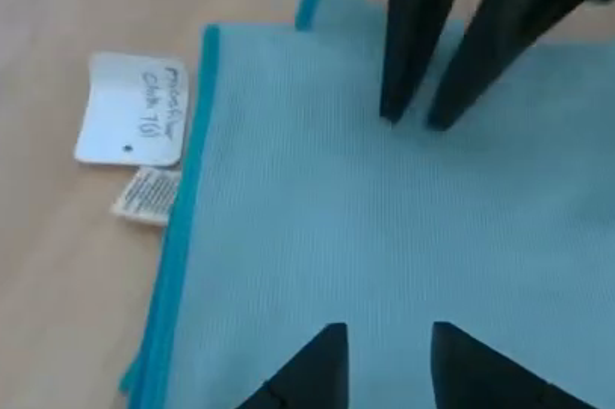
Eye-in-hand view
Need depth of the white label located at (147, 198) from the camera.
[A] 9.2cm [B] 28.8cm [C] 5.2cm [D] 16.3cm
D
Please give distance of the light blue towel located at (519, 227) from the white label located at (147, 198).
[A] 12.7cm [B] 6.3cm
A
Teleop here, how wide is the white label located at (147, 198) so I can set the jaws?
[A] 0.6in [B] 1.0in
A
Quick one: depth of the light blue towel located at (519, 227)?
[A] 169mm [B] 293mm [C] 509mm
A
